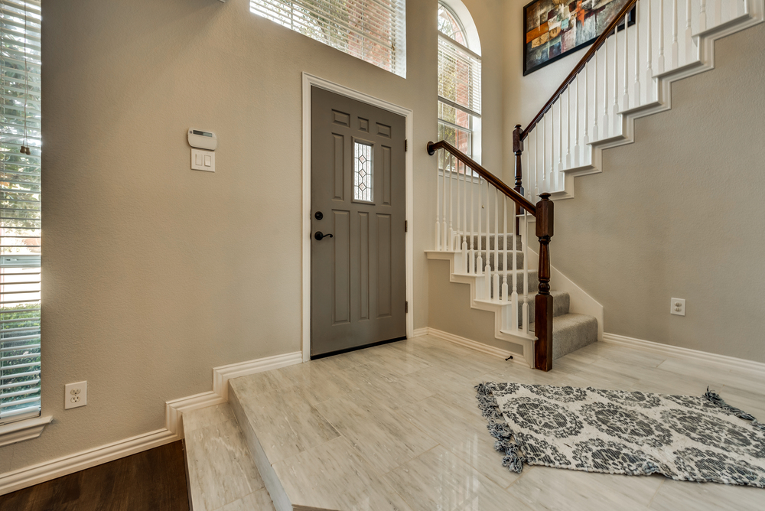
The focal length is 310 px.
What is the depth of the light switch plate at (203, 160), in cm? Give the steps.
Opposite edges: (191, 160), (215, 160)
Real size ≈ 13.8 cm
Size in the image = 215 - 191 = 24 px
Depth = focal length * real size / size in the image = 310 * 13.8 / 24 = 178.2 cm
